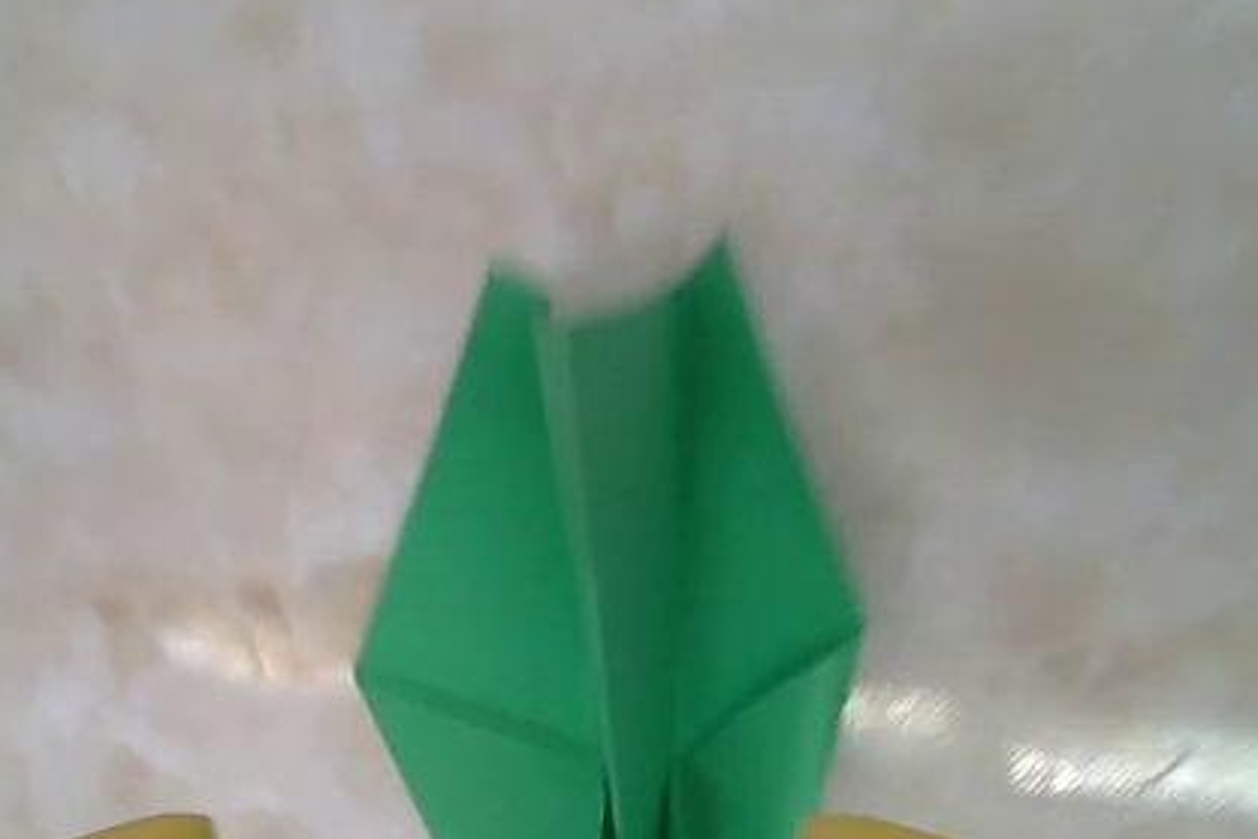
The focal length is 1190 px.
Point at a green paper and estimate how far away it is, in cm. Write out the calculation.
Location: (610, 653)
Edges: (374, 619), (833, 737)
Apparent size = √((833 − 374)² + (737 − 619)²) = 474 px
True size ≈ 10.0 cm
Depth = focal length × true size ÷ apparent size = 1190 × 10.0 ÷ 474 = 25.1 cm
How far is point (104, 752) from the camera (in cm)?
26.8
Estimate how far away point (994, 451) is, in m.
0.248
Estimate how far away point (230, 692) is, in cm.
26.6
